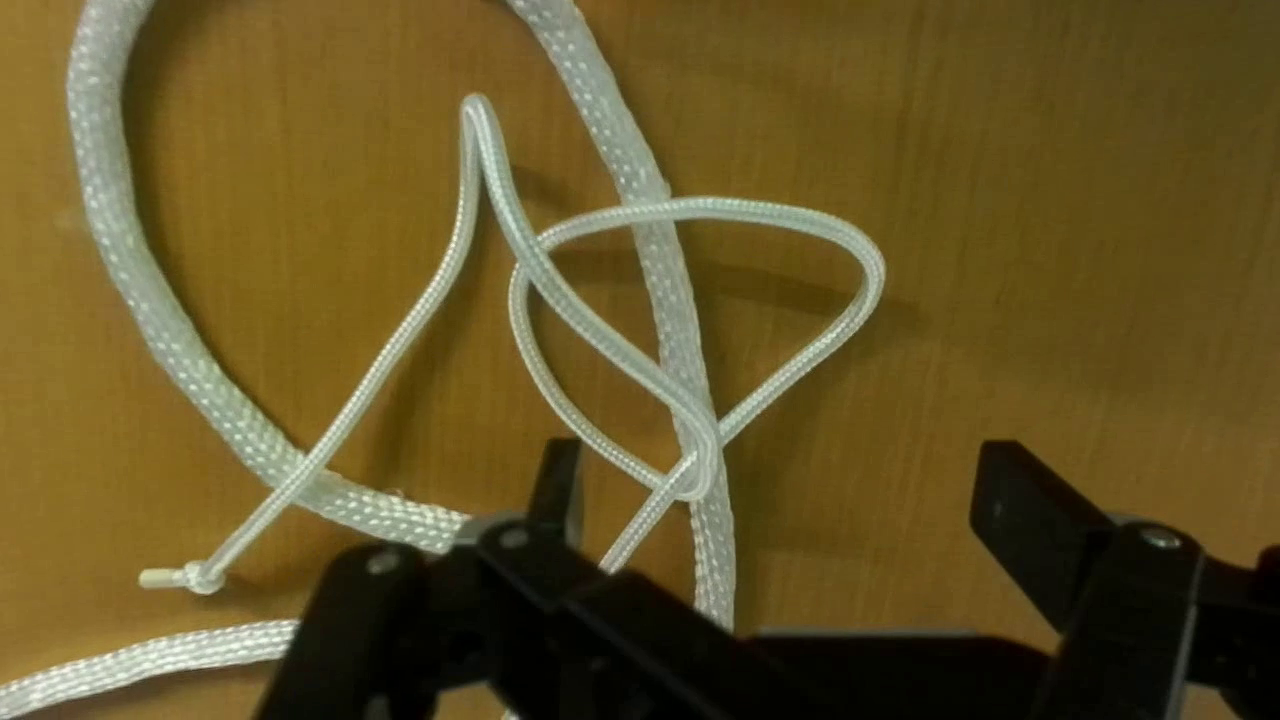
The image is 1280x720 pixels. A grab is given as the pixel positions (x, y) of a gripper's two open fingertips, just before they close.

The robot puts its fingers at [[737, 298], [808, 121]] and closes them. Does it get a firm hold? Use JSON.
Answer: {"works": true}

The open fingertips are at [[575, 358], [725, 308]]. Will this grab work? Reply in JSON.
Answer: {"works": true}

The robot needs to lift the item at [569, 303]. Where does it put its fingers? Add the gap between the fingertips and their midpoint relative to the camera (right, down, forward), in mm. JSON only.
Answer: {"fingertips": [[545, 359], [752, 267]], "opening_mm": 70, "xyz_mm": [1, -15, 224]}

